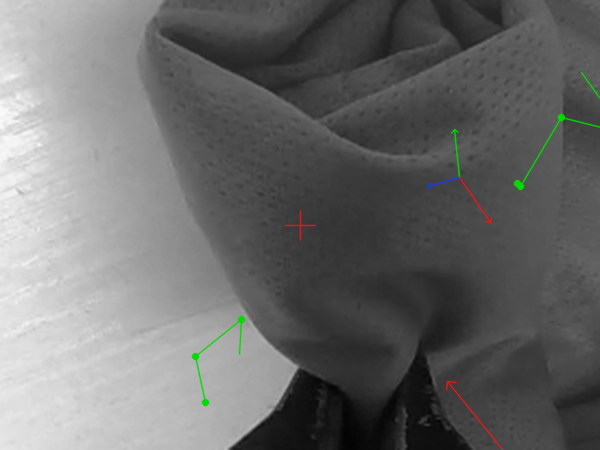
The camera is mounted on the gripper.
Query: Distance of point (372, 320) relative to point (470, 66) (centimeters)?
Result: 3.9 cm
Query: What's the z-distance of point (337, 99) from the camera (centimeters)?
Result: 13.0 cm
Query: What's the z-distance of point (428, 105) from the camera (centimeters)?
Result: 12.2 cm
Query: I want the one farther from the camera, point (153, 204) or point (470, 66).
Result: point (153, 204)
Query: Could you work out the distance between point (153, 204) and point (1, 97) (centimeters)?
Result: 2.8 cm
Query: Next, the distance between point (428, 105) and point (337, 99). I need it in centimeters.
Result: 1.5 cm
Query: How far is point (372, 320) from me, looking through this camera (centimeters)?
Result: 12.6 cm
